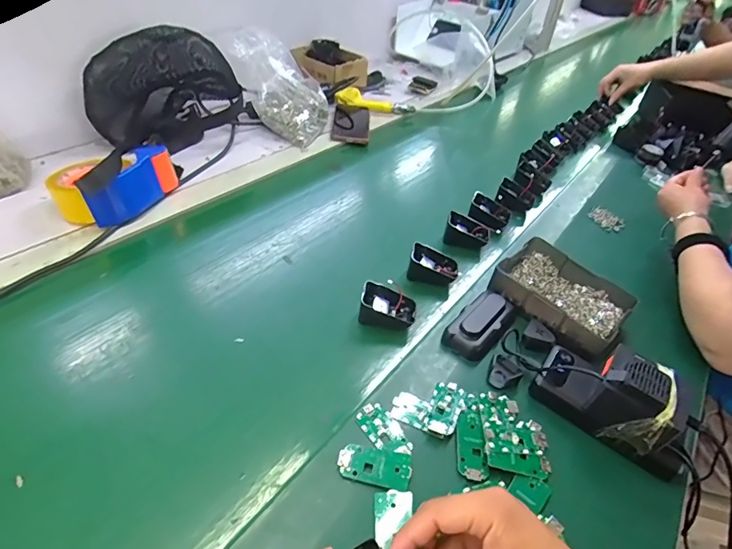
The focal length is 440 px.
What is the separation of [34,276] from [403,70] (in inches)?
42.25

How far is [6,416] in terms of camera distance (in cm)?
55.6

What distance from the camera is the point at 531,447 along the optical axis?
1.379 ft

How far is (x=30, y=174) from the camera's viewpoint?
2.252 feet

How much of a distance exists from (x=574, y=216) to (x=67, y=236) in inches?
31.15

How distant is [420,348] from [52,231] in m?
0.506

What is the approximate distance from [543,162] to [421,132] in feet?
1.065

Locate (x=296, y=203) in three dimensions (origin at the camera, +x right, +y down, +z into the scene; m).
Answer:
(-0.112, -0.115, 0.730)

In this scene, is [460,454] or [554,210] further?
[554,210]

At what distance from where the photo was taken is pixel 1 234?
59.8 centimetres

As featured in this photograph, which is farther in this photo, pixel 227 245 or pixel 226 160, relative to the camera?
pixel 226 160

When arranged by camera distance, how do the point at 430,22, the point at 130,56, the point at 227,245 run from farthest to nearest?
1. the point at 430,22
2. the point at 130,56
3. the point at 227,245

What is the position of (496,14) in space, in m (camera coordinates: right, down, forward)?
(0.382, -0.756, 1.291)

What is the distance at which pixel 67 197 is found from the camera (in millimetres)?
618

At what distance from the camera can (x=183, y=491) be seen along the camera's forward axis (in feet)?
2.093

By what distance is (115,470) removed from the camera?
611mm

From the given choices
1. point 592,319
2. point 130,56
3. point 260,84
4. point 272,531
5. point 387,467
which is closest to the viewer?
point 272,531

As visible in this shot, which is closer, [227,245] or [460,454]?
[460,454]

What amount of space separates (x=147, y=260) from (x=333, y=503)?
1.678ft

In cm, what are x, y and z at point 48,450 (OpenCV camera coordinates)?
(-39.7, 22.1, 57.3)

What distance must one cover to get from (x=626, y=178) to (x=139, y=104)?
3.204 feet

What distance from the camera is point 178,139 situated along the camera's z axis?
0.821 metres

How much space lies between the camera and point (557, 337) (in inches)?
20.52
